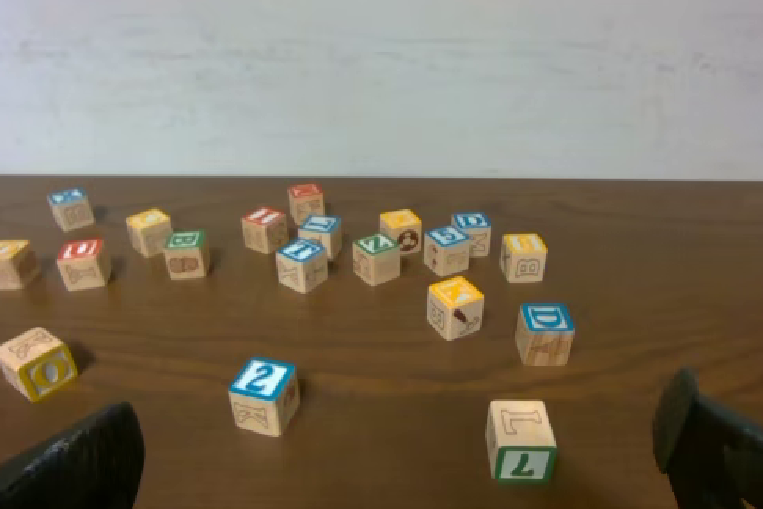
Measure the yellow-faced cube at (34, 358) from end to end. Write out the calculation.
Real size: about 4.1 cm
Opposite edges: (21, 335), (53, 391)
Size in pixels = sqrt((53 - 21)^2 + (391 - 335)^2) = 64 px
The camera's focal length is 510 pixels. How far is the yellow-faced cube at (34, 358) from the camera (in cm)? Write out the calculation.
Distance = focal length * real size / size in pixels = 510 * 4.1 / 64 = 32.7 cm
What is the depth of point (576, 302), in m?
0.41
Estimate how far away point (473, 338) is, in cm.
37.1
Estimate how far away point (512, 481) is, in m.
0.27
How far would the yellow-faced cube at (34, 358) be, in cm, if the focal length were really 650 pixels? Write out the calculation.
Distance = focal length * real size / size in pixels = 650 * 4.1 / 64 = 41.6 cm
